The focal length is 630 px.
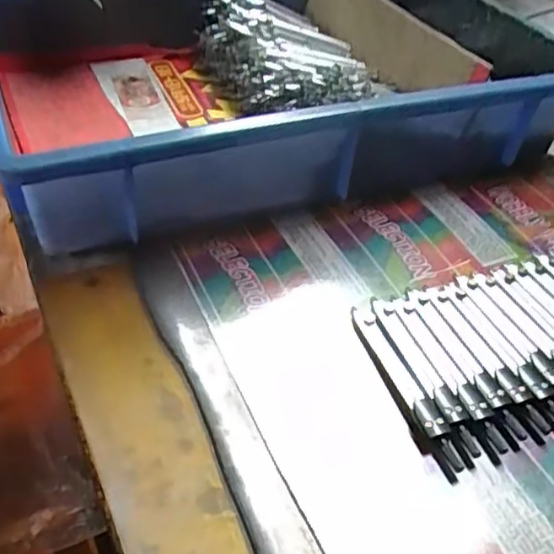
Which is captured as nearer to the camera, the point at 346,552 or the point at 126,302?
the point at 346,552

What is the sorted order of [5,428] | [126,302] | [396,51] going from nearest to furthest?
1. [126,302]
2. [396,51]
3. [5,428]

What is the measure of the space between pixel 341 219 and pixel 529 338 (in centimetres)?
14.8

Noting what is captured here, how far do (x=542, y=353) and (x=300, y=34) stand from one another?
322 mm

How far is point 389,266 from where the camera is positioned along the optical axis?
410mm

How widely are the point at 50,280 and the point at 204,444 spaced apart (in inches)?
5.93

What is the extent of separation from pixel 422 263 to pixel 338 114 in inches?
4.31

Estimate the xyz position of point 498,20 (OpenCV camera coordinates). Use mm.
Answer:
(186, -214, 544)

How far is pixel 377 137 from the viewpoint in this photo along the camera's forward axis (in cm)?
41.9

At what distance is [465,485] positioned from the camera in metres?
0.296

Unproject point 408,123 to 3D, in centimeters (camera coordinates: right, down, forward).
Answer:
(8.7, -10.1, 42.4)

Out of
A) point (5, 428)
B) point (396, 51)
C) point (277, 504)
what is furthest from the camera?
point (5, 428)

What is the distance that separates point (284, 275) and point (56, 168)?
0.150 m

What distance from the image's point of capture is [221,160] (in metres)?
0.380

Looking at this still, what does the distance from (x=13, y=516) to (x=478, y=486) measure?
1.738 ft

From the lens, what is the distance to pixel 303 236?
41.8 centimetres

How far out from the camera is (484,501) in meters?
0.291

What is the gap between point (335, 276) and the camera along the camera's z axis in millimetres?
399

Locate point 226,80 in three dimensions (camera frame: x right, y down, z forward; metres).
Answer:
(-0.043, -0.168, 0.549)

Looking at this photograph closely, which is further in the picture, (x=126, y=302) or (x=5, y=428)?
(x=5, y=428)

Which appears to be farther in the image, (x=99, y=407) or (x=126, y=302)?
(x=126, y=302)

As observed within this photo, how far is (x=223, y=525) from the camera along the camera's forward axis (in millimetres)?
269

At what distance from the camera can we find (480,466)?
0.302 metres
